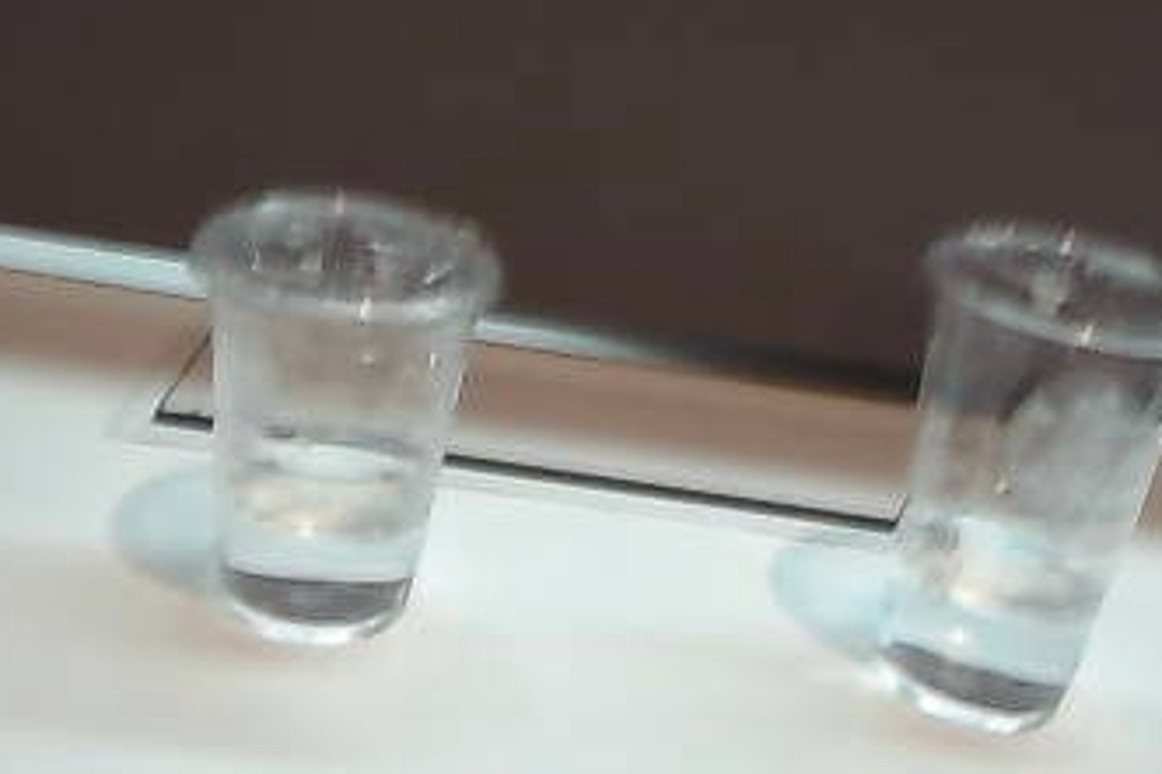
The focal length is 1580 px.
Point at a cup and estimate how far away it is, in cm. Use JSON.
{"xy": [348, 299], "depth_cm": 46.1}
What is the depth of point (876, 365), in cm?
76.0
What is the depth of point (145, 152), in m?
0.730
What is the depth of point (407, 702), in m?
0.490
